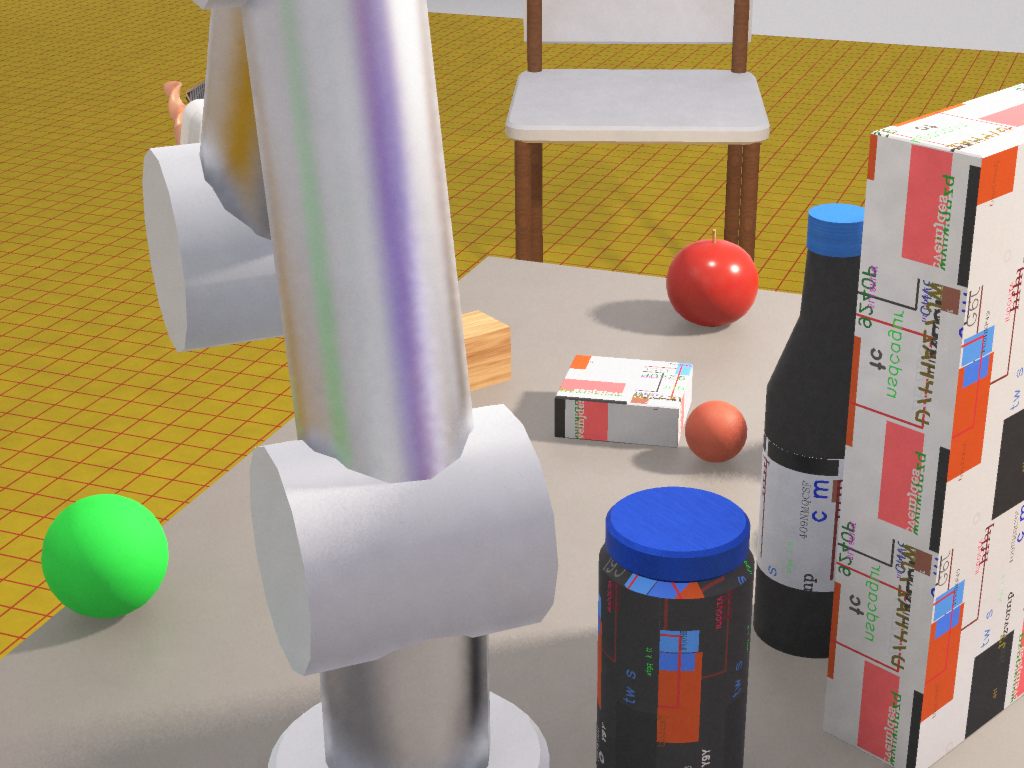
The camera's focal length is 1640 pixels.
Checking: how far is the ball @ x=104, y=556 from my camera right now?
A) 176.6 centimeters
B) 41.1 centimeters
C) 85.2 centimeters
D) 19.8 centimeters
C
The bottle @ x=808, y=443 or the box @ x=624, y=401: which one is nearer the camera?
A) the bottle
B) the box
A
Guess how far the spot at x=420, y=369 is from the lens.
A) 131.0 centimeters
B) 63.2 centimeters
B
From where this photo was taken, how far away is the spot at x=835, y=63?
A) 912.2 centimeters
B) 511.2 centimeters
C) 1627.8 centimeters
B
